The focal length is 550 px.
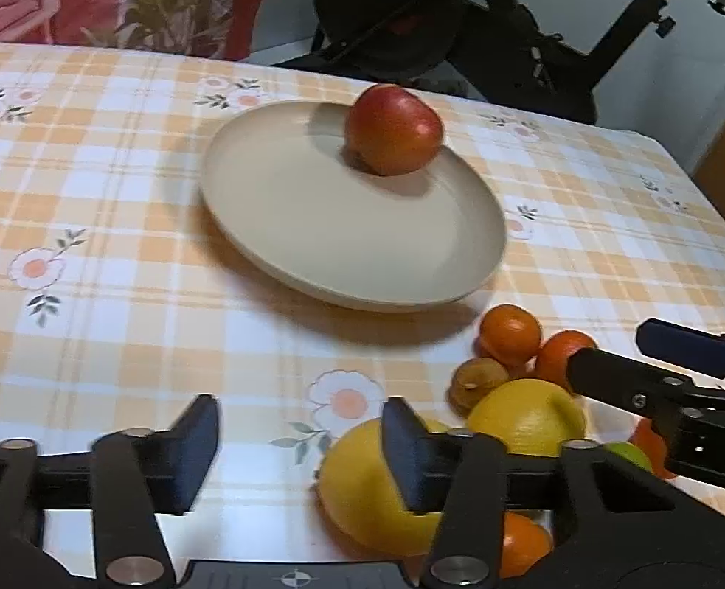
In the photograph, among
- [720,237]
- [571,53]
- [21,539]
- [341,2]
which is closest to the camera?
[21,539]

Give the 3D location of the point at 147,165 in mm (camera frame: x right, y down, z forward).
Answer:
(-139, -84, 334)

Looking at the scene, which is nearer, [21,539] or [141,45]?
[21,539]

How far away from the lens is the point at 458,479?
0.09 metres

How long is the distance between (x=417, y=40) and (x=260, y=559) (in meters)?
1.36

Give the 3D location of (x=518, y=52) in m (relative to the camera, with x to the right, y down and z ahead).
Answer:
(0.382, -0.564, 1.185)

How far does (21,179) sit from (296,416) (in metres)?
0.23

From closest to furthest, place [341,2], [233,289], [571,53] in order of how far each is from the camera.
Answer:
1. [233,289]
2. [571,53]
3. [341,2]

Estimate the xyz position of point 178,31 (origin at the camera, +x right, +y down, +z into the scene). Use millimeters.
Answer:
(-301, -447, 822)

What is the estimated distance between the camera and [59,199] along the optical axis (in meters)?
0.29

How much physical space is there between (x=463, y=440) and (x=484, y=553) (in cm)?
4.2

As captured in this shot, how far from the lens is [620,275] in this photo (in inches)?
15.80

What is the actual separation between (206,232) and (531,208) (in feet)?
0.84

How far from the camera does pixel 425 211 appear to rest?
14.76 inches

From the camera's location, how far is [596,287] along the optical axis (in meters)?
0.38

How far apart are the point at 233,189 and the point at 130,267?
0.277 ft

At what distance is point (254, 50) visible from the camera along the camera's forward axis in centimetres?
150.0

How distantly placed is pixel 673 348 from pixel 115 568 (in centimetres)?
25.8

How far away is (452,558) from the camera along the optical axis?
0.07 m

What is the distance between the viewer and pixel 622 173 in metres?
0.53

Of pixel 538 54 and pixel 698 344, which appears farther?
pixel 538 54

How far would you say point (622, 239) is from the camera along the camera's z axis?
43.7cm

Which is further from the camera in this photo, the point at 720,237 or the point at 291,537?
the point at 720,237
